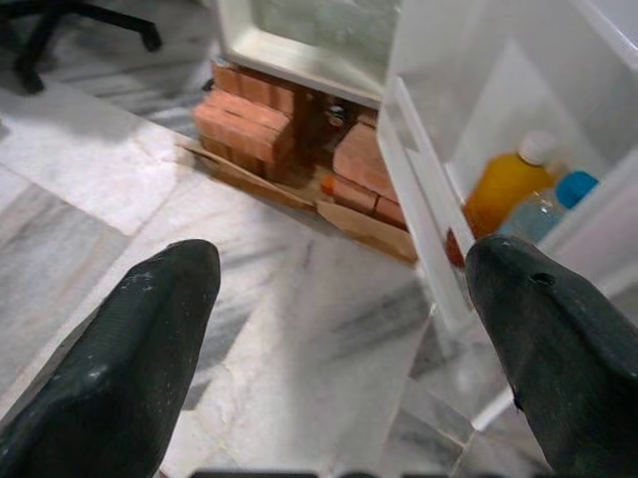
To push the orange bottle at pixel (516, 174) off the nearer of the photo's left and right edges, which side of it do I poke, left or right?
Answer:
left
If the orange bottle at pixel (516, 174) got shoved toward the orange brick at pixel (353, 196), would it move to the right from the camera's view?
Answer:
no
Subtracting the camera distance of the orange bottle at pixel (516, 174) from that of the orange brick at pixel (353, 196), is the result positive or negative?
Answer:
positive
